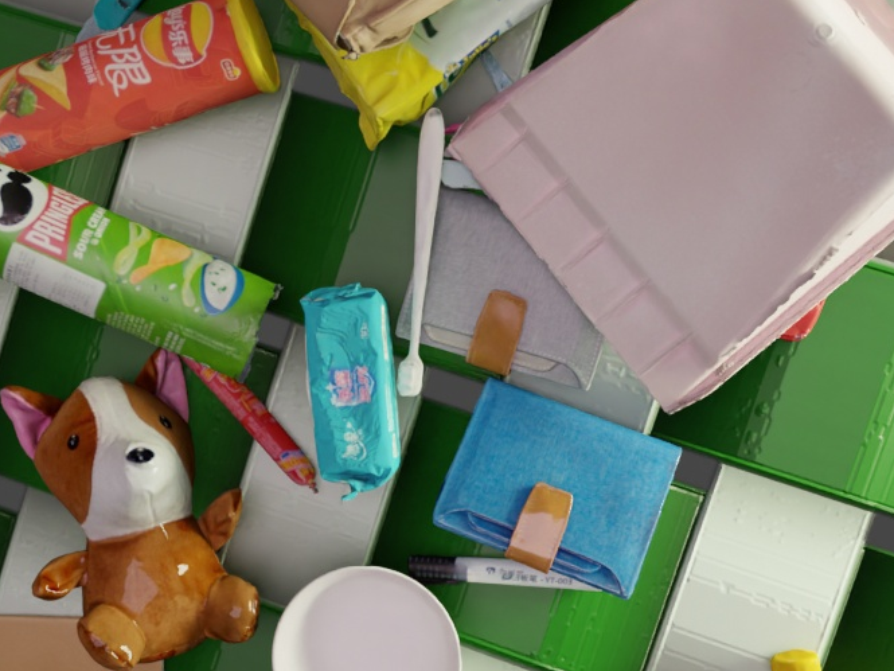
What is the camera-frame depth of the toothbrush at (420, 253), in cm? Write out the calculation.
Opposite edges: (435, 109), (407, 396)
Physical size across the view ≈ 18.0 cm
Apparent size = sqrt((435 - 407)^2 + (396 - 109)^2) = 288 px
Focal length ≈ 1230 px
Distance from the camera = focal length * physical size / apparent size = 1230 * 18.0 / 288 = 76.9 cm
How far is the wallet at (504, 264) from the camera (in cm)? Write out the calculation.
Opposite edges: (426, 286), (602, 339)
Physical size across the view ≈ 11.6 cm
Apparent size = sqrt((602 - 426)^2 + (339 - 286)^2) = 184 px
Distance from the camera = focal length * physical size / apparent size = 1230 * 11.6 / 184 = 77.5 cm
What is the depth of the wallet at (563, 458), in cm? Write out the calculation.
Opposite edges: (456, 451), (656, 525)
Physical size across the view ≈ 13.3 cm
Apparent size = sqrt((656 - 456)^2 + (525 - 451)^2) = 213 px
Distance from the camera = focal length * physical size / apparent size = 1230 * 13.3 / 213 = 76.8 cm
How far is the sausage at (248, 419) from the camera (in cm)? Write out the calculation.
Opposite edges: (196, 361), (316, 491)
Physical size across the view ≈ 11.8 cm
Apparent size = sqrt((316 - 196)^2 + (491 - 361)^2) = 177 px
Distance from the camera = focal length * physical size / apparent size = 1230 * 11.8 / 177 = 82.0 cm
